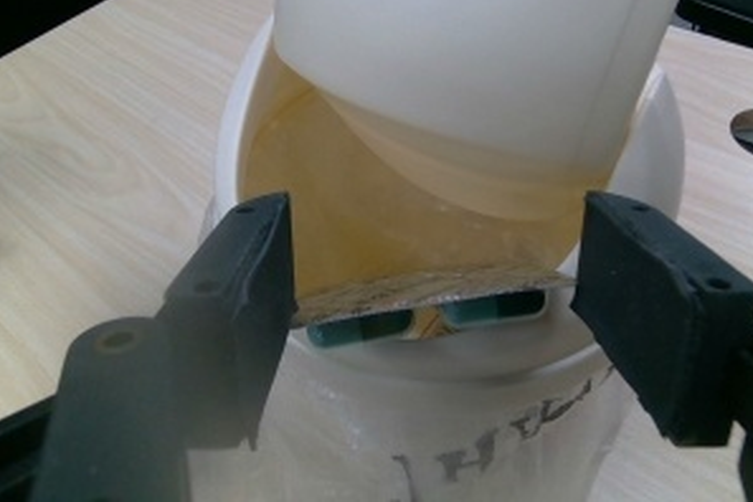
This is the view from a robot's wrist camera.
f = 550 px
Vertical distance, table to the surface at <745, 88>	0 centimeters
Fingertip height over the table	17 centimeters
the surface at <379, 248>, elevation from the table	6 centimeters
